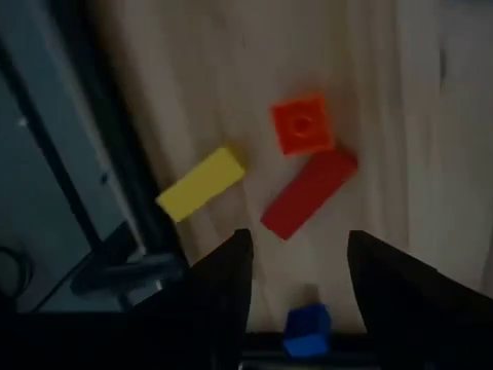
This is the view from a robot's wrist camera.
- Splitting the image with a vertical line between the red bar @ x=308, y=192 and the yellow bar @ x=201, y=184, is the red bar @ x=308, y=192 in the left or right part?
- right
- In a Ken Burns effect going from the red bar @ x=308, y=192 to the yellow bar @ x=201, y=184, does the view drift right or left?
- left
